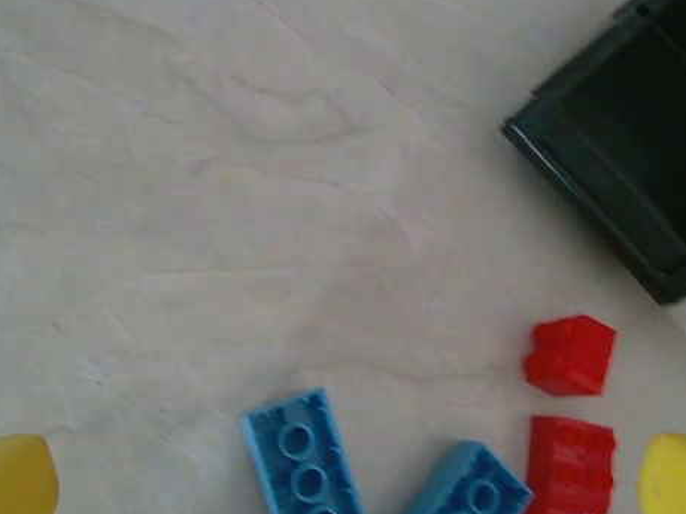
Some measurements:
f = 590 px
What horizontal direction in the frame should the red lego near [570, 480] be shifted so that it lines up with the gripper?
left

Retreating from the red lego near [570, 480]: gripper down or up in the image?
up

